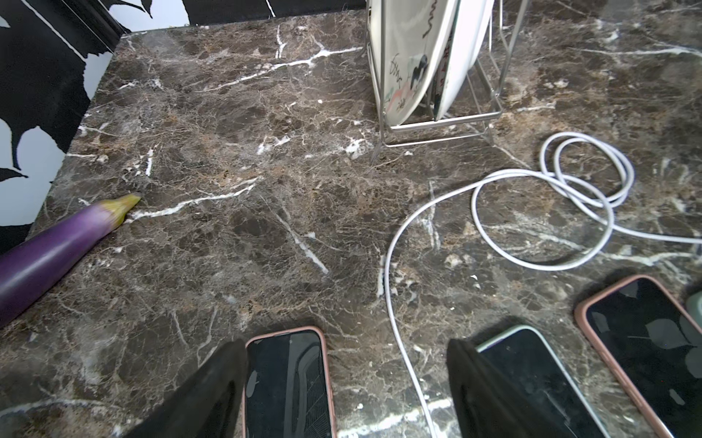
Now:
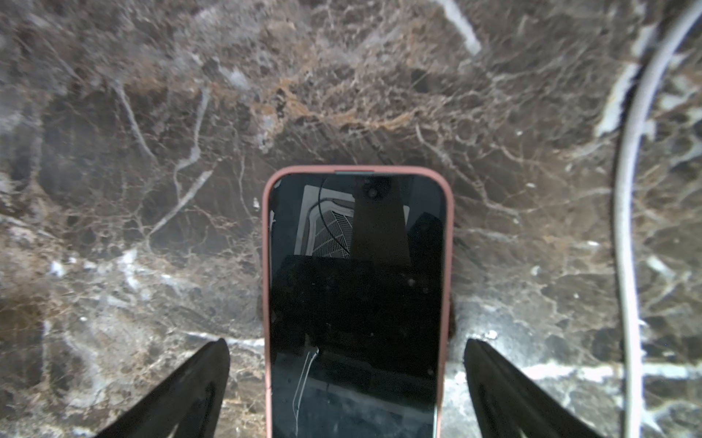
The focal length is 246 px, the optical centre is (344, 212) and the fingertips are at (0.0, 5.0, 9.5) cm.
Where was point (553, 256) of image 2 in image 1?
[376, 355]
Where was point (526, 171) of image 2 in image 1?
[355, 317]
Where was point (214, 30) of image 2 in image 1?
[221, 280]
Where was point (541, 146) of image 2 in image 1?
[358, 305]
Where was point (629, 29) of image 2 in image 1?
[376, 257]
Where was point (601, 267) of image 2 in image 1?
[397, 355]
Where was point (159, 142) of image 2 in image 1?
[191, 336]
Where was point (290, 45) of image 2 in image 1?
[254, 281]
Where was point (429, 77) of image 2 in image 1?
[310, 285]
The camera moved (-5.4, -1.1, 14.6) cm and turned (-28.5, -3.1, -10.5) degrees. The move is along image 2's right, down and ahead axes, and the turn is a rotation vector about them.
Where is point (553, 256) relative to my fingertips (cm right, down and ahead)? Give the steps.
Match in image 1: (376, 355)
Lens distortion: small
With the camera's turn undone = (376, 355) rotated by (28.5, 3.1, 10.5) degrees = (372, 224)
Disparity in x = 372 - 553 = -181 px
Pixels from centre = 372 - 344 = 28 px
Depth = (focal length · move right - pixels from centre · move ahead) / disparity = (246 · (-5.4) - 28 · 14.6) / (-181) = (-1328.4 - 408.8) / (-181) = -1737.2 / (-181) = 9.6 cm
Right of the camera = (x - centre x) · depth / focal length = (553 - 344) · 9.6 / 246 = 8.2 cm
Down from the camera = (y - centre y) · depth / focal length = (256 - 212) · 9.6 / 246 = 1.7 cm
From the fingertips = (right, down, depth) - fingertips = (8.2, 1.7, 9.6) - (0.0, 5.0, 9.5) = (8.2, -3.3, 0.1) cm
Is that point where the fingertips would close? no
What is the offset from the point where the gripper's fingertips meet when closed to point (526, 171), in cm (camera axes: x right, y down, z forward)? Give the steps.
Match in image 1: (355, 317)
Lens distortion: small
With the camera's turn undone = (355, 317) rotated by (28.5, 3.1, 10.5) degrees = (360, 191)
Disparity in x = 360 - 526 = -166 px
Pixels from centre = 360 - 344 = 16 px
Depth = (focal length · move right - pixels from centre · move ahead) / disparity = (246 · (-5.4) - 16 · 14.6) / (-166) = (-1328.4 - 233.6) / (-166) = -1562 / (-166) = 9.4 cm
Right of the camera = (x - centre x) · depth / focal length = (526 - 344) · 9.4 / 246 = 7.0 cm
Down from the camera = (y - centre y) · depth / focal length = (171 - 212) · 9.4 / 246 = -1.6 cm
From the fingertips = (right, down, depth) - fingertips = (7.0, -1.6, 9.4) - (0.0, 5.0, 9.5) = (7.0, -6.6, -0.1) cm
Is that point where the fingertips would close? no
